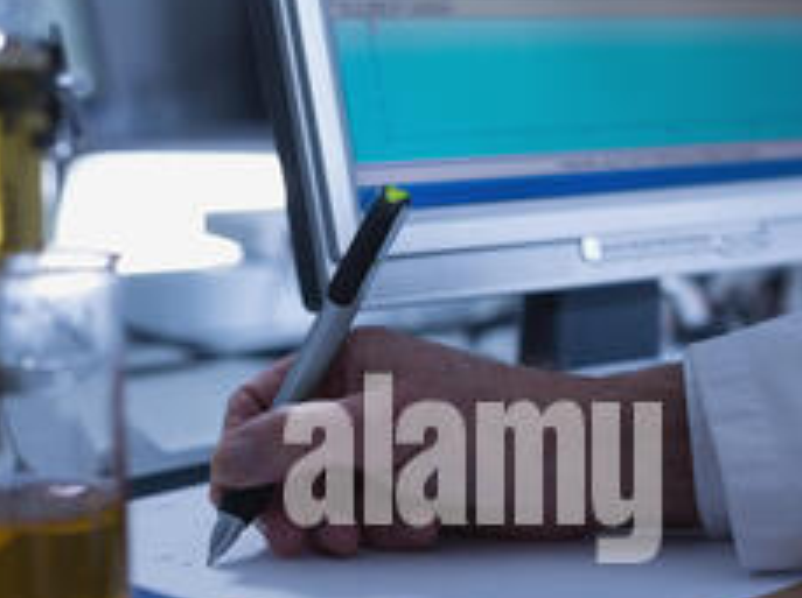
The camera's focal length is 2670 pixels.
closer one (the monitor stand at pixel (593, 326), the black pen at pixel (320, 351)): the black pen
the black pen at pixel (320, 351) width (real): 0.012 meters
the black pen at pixel (320, 351) overall length: 0.149 meters
